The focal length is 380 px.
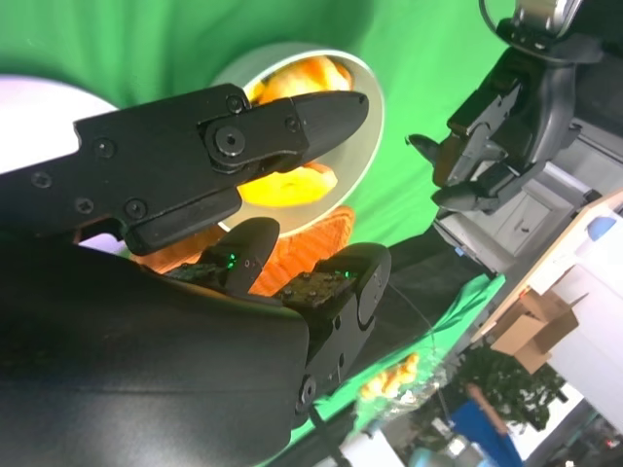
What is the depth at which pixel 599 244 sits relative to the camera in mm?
2116

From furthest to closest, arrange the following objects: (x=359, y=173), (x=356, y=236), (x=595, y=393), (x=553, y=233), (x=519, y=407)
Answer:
(x=519, y=407) > (x=595, y=393) > (x=553, y=233) > (x=356, y=236) > (x=359, y=173)

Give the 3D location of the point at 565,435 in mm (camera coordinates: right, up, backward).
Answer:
(3140, -2568, -4737)

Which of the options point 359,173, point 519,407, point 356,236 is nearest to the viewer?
point 359,173

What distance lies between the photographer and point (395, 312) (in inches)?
46.55

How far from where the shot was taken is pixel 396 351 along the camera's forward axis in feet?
3.70

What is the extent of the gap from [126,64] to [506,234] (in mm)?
2346

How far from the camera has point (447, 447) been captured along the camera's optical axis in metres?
1.18

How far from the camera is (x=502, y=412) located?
4.48 m

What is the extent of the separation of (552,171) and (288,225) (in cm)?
206.9

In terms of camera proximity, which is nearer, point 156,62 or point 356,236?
point 156,62

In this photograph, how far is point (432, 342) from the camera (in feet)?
4.03

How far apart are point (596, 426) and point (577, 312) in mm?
3495

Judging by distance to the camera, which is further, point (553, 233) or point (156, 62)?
point (553, 233)

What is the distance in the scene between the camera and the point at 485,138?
322mm

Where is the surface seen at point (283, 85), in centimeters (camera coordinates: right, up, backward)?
(-2.8, 12.7, -32.5)

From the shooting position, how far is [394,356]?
1135mm

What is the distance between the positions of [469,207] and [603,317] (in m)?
2.49

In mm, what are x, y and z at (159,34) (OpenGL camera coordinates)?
(-127, 160, -302)

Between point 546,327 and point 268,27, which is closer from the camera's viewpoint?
point 268,27

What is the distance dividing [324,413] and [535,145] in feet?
3.13

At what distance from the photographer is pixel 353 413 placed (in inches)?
47.25

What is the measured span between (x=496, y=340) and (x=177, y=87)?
99.12 inches
